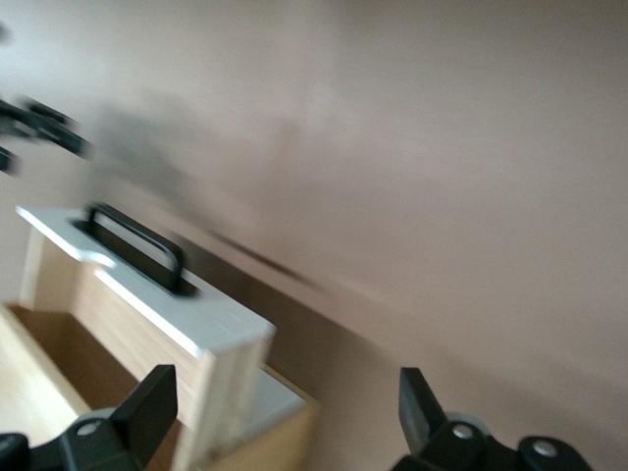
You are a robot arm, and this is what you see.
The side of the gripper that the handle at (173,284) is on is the left.
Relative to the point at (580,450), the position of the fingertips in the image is higher.
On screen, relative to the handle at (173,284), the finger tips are lower.
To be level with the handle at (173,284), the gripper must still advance 17.5 cm.
